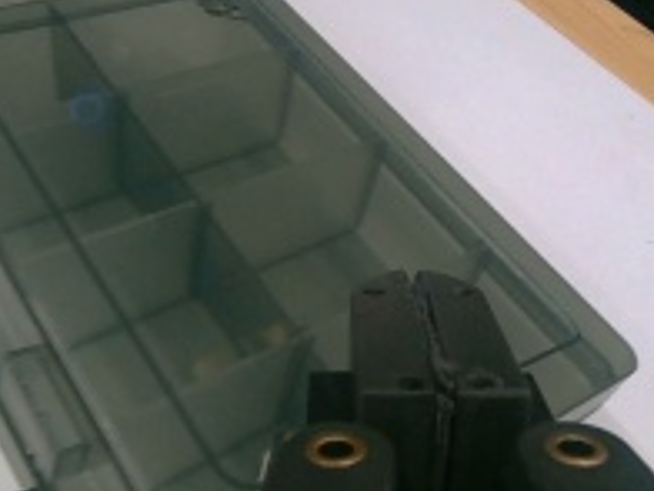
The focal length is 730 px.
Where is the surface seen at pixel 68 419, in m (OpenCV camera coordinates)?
(-0.049, 0.033, 0.138)

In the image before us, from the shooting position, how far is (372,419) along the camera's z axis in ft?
0.256

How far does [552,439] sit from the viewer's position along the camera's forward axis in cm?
7.1

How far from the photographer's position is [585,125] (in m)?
0.323

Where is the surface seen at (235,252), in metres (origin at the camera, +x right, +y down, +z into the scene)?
(-0.023, 0.002, 0.185)

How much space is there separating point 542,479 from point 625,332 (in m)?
0.201

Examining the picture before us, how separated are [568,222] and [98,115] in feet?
0.573

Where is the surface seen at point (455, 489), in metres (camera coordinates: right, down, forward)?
(0.014, 0.027, 0.077)

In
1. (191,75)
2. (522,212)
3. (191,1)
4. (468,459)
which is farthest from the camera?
(522,212)

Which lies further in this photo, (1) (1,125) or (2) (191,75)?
(2) (191,75)

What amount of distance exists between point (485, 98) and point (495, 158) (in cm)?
4.0

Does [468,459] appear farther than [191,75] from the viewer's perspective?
No

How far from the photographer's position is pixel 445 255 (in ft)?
0.714

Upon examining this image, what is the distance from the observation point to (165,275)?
205mm

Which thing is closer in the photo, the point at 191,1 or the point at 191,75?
the point at 191,75

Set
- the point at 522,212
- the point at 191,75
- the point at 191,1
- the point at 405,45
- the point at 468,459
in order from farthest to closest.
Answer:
1. the point at 405,45
2. the point at 522,212
3. the point at 191,1
4. the point at 191,75
5. the point at 468,459

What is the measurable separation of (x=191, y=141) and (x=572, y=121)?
0.175 m

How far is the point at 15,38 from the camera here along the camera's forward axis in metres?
0.226

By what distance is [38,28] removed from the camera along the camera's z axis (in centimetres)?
23.1

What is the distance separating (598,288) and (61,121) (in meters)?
0.187

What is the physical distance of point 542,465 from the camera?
67 mm

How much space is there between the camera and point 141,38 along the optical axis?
9.28 inches

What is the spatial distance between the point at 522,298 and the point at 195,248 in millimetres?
91
